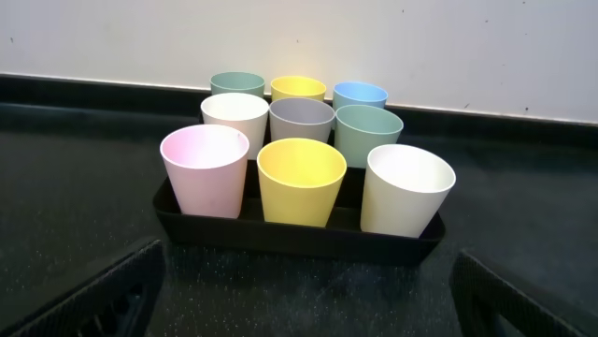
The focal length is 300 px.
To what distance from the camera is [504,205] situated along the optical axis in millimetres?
369

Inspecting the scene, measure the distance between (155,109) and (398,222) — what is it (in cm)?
40.2

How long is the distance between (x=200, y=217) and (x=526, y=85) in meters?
0.505

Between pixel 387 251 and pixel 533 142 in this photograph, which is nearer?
pixel 387 251

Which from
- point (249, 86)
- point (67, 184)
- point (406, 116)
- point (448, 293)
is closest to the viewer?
point (448, 293)

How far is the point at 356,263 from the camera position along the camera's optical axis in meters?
0.285

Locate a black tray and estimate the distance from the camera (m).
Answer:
(299, 246), 0.279 m

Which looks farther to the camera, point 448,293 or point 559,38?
point 559,38

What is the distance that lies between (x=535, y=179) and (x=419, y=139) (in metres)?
0.164

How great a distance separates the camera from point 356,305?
0.810ft

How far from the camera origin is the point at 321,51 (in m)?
0.437

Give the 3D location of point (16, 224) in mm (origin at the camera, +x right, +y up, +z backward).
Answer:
(-263, -52, -286)

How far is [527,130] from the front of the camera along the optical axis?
481mm

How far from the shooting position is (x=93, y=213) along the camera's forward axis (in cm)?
30.6

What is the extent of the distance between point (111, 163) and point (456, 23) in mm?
494

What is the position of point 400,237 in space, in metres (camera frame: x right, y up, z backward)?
(0.092, -0.058, -0.258)

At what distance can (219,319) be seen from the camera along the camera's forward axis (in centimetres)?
22.8

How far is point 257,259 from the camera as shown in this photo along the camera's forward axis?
0.278 metres
